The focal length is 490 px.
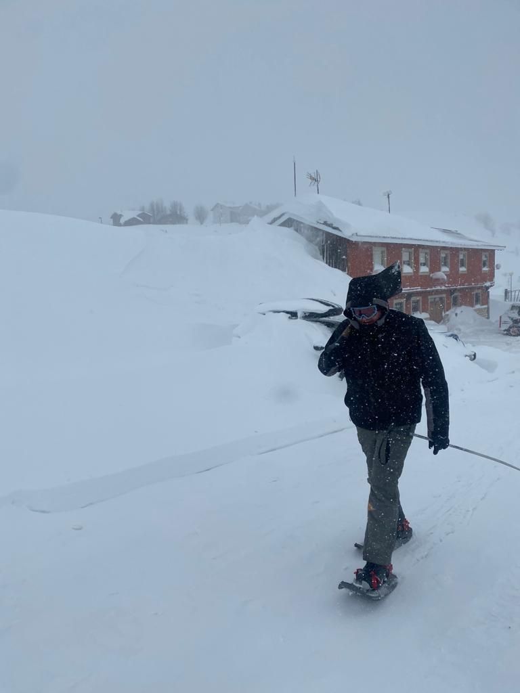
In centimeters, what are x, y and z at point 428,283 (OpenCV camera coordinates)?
(871, -326, 2511)

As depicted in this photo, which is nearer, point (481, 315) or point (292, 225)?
point (292, 225)

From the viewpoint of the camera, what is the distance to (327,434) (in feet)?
19.0

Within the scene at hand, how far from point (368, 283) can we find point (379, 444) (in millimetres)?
978

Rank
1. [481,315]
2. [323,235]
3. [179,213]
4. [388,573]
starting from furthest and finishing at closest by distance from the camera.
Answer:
[179,213] > [481,315] > [323,235] > [388,573]

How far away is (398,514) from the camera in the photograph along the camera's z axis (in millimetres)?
3051

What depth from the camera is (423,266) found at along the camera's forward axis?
24859 millimetres

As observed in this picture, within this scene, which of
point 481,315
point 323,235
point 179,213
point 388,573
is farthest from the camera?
point 179,213

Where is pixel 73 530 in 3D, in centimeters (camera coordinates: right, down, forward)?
(-135, 133, 353)

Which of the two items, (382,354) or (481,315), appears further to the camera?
(481,315)

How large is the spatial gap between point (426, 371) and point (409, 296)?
74.2 feet

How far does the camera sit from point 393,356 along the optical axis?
9.59ft

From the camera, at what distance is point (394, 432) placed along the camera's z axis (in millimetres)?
2916

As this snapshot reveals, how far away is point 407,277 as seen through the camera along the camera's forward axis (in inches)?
933

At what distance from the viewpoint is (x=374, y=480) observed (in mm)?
2916

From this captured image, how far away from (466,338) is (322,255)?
24.4 ft

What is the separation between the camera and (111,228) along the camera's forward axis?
13234 millimetres

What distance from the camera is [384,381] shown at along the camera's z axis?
2.94 m

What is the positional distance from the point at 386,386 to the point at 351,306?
52 cm

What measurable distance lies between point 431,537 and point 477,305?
29.8 m

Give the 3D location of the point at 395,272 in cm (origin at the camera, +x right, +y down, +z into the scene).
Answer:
(85, -47, 306)

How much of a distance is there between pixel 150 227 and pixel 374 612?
57.3ft

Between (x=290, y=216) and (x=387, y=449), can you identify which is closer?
(x=387, y=449)
